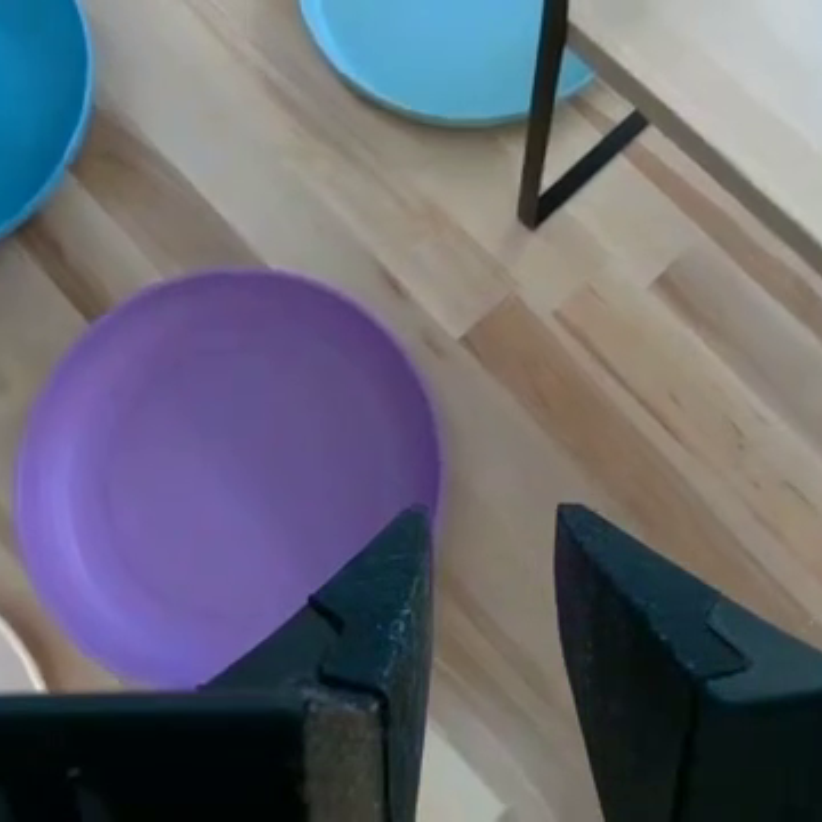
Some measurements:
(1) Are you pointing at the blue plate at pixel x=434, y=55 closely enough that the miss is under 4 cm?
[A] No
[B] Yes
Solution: [A]
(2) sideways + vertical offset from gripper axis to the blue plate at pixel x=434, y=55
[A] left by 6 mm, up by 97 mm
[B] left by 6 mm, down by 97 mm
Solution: [A]
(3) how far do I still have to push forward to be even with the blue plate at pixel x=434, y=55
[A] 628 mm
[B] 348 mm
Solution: [B]
